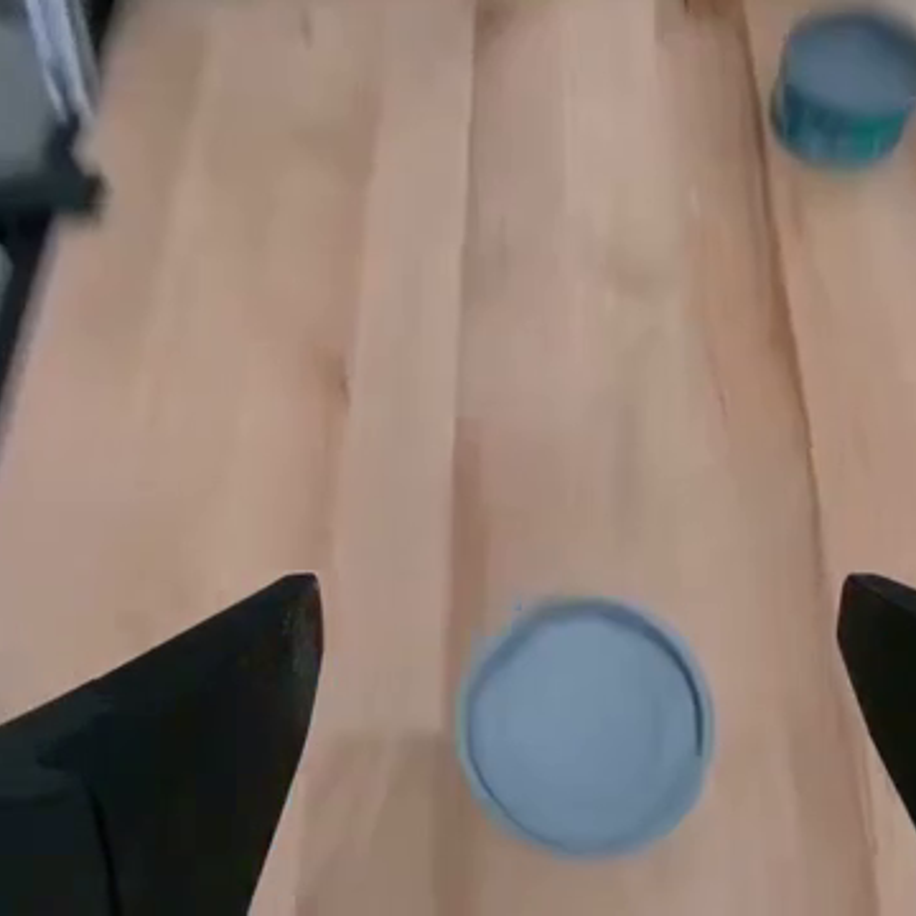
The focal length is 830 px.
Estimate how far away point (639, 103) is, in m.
0.40
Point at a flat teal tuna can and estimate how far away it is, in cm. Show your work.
Position in the image: (851, 85)
Edges: (780, 65), (915, 111)
Size in the image = sqrt((915 - 780)^2 + (111 - 65)^2) = 143 px
True size ≈ 6.0 cm
Depth = focal length * true size / size in the image = 830 * 6.0 / 143 = 34.8 cm
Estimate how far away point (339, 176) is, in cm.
39.1
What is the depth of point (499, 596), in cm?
30.5
